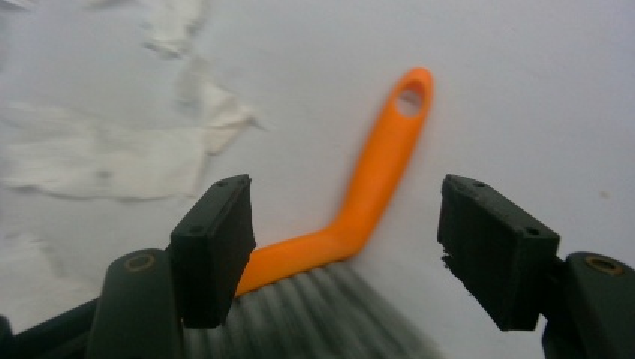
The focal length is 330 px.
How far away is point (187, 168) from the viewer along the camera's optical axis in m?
0.170

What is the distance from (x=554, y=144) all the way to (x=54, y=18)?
31.2cm

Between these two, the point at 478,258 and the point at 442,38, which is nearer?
the point at 478,258

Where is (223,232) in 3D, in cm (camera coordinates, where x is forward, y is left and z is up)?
(7.5, 2.1, -1.2)

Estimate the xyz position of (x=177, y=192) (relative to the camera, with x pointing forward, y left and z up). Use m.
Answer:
(0.169, 0.072, -0.007)

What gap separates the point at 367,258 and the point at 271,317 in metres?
0.057

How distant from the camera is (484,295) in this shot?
0.079 m

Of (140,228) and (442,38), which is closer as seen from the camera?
(140,228)

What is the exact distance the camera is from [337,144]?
18.2 centimetres

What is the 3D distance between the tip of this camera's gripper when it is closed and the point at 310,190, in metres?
0.062

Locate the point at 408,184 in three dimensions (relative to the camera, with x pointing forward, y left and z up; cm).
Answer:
(17.6, -4.9, -0.3)

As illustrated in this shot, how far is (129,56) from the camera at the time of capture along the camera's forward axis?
19.6 centimetres

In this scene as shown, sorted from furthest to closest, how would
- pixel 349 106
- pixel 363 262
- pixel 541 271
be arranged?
pixel 349 106 → pixel 363 262 → pixel 541 271

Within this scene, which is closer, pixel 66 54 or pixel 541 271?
pixel 541 271

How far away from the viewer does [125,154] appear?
0.167 meters

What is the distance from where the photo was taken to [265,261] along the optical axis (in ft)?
0.468

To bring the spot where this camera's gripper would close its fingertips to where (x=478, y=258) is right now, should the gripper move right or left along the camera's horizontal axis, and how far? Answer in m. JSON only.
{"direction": "right", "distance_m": 0.031}

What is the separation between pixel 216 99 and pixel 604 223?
0.218 m

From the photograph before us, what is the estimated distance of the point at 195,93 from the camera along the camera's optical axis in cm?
18.5

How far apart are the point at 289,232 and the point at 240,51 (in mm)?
115

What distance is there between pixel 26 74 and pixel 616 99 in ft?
1.158

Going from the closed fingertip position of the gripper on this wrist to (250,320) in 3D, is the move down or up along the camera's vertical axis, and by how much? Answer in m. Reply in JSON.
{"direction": "down", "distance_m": 0.049}

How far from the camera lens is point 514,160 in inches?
7.17

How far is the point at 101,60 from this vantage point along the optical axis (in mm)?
194

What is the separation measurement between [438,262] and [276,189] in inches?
3.58

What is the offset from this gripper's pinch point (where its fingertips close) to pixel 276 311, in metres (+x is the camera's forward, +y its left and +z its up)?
(0.021, 0.026, -0.048)

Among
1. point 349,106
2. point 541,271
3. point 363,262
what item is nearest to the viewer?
point 541,271
